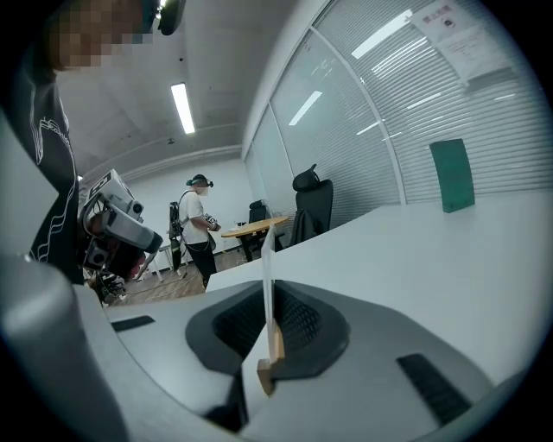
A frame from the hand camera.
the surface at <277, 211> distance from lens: 2.47m
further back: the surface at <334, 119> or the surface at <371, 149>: the surface at <334, 119>
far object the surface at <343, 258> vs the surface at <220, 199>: the surface at <220, 199>
